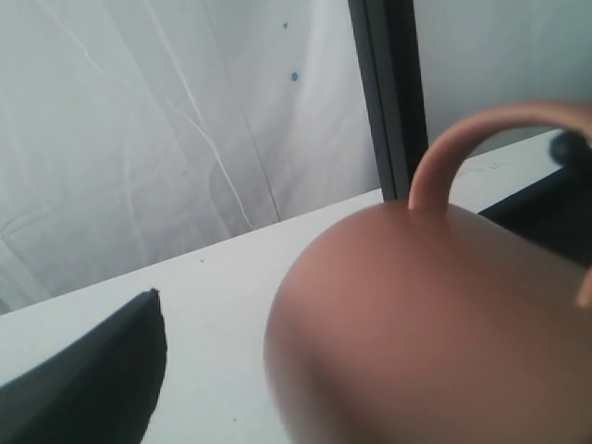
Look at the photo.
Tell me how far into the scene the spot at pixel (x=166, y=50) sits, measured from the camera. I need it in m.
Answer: It's about 0.56 metres away.
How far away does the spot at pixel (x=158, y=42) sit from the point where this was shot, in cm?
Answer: Roughly 55 centimetres.
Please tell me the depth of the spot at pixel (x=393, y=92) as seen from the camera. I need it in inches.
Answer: The camera is 6 inches from the spot at pixel (x=393, y=92).
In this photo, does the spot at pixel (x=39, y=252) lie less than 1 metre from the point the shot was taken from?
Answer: yes
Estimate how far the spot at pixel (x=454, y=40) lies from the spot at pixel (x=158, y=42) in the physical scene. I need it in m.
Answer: I'd say 0.39 metres.
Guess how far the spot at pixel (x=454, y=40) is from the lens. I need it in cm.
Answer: It's 63 centimetres away.
